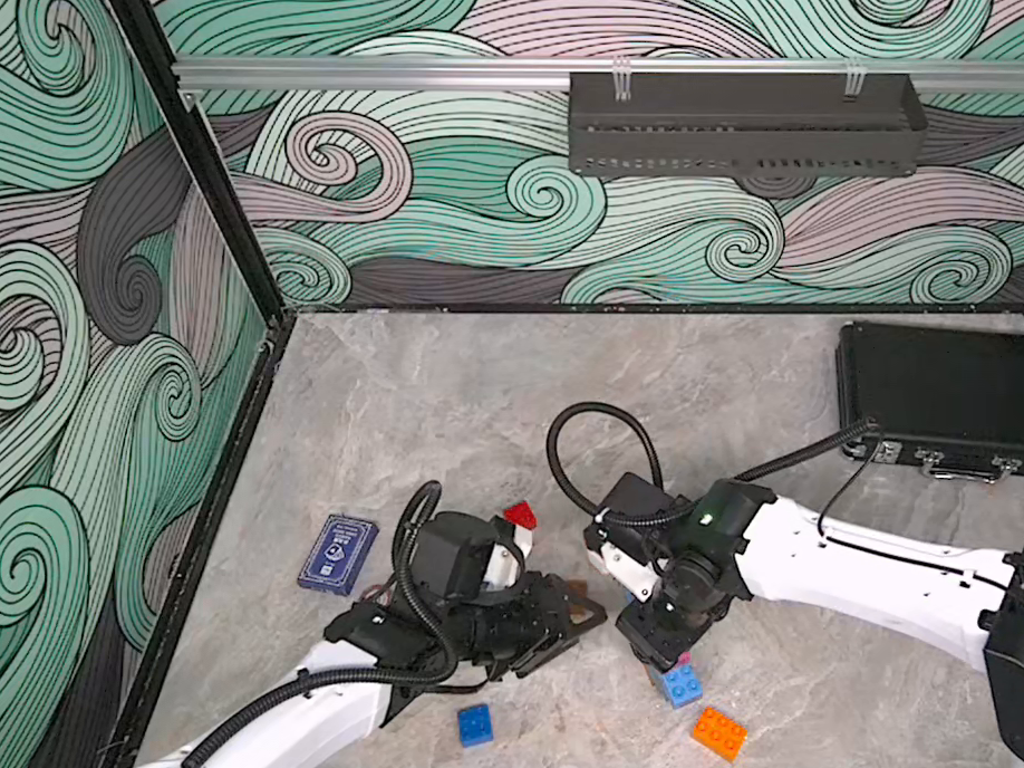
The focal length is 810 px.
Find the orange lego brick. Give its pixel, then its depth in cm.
(713, 729), 83.2 cm
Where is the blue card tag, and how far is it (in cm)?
(335, 562), 94.5 cm
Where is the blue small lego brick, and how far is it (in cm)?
(476, 728), 83.5 cm
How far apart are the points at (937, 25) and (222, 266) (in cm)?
98.2
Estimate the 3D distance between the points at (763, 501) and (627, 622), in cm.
21.0
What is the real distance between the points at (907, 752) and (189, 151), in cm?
110.0
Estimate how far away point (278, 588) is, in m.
0.948
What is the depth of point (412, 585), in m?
0.665
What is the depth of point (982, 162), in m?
1.088
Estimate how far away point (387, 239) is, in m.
1.175
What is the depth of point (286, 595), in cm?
94.0
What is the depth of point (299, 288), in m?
1.248
